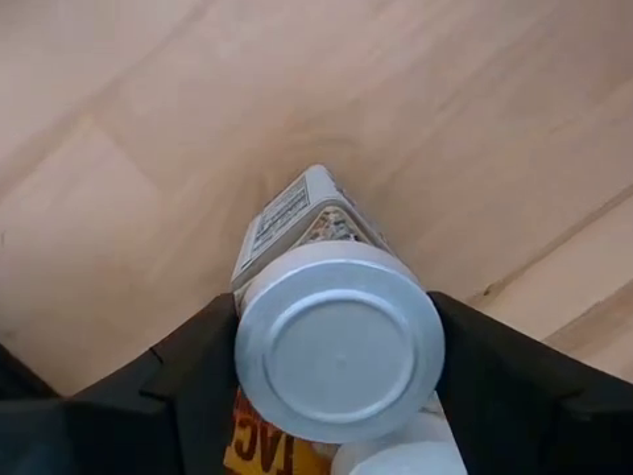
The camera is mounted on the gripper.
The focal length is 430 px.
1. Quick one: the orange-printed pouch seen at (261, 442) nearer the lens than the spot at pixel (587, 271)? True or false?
True.
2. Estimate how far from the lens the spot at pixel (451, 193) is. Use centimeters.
Close to 21.2cm.
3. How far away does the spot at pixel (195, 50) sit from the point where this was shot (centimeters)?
18.0cm or so.
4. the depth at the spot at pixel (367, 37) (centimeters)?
Close to 18.7cm.
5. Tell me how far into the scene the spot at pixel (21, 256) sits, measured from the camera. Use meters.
I'd estimate 0.195m.
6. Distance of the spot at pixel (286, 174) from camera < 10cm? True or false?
False.
